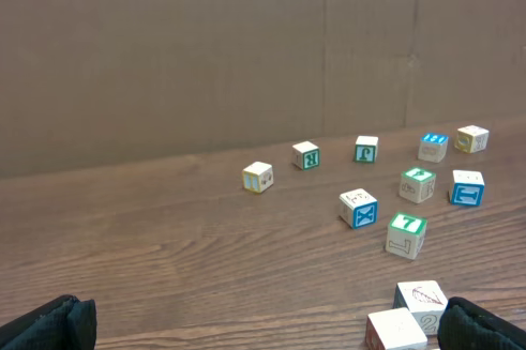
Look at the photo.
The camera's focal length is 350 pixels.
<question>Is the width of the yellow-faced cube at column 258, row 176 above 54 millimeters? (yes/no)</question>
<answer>no</answer>
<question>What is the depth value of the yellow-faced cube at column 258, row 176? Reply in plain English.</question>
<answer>462 millimeters or so.</answer>
